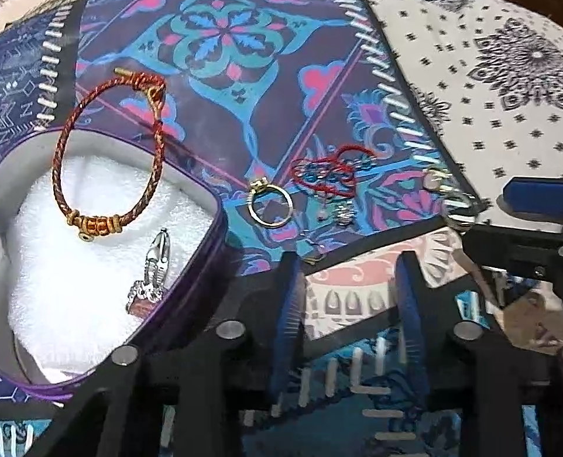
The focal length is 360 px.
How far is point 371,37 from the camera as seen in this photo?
8.04 inches

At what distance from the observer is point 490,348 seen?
6.5cm

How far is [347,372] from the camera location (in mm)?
123

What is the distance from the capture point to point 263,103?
178 millimetres

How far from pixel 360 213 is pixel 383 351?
0.06 m

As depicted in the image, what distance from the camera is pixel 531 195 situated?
14.3 cm

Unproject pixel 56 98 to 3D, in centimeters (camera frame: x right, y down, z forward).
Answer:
(-13.2, -6.5, 16.6)

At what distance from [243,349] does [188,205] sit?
0.191 ft

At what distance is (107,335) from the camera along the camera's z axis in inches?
3.88

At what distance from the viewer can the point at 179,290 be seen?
104 mm

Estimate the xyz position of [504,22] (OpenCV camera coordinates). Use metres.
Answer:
(0.174, -0.162, 0.211)

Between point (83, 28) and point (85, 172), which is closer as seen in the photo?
point (85, 172)

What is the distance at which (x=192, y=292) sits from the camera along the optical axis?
0.364 ft

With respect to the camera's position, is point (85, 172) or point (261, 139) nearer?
point (85, 172)

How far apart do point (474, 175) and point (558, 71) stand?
0.10 meters

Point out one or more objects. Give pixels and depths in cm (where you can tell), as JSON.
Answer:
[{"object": "patterned bedspread", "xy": [525, 71], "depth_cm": 18.6}, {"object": "red braided bracelet", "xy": [157, 170]}, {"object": "gold ring", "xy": [271, 202]}, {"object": "silver pendant", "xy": [154, 264], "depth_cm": 11.1}]

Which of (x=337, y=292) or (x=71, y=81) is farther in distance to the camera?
(x=71, y=81)

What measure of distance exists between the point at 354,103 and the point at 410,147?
4.0 cm
